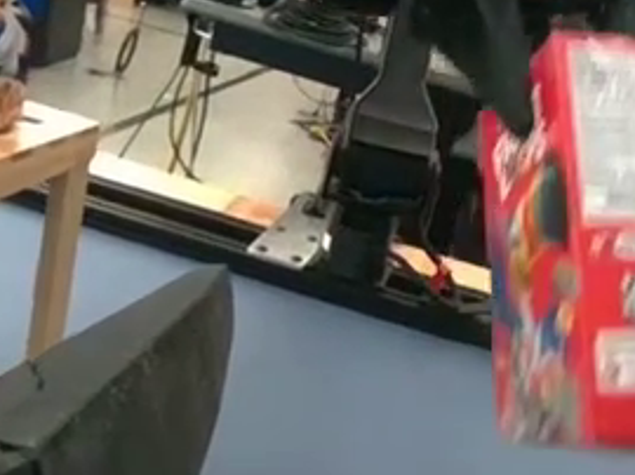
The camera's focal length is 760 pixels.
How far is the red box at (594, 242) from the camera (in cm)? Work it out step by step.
Physical size ≈ 11.6 cm
Opposite edges: (582, 32), (607, 445)
Apparent size = √((607 - 582)² + (445 - 32)²) = 414 px
Depth = focal length × physical size / apparent size = 760 × 11.6 / 414 = 21.3 cm
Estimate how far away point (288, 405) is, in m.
0.48
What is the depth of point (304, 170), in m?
3.26
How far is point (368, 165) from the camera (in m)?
0.59
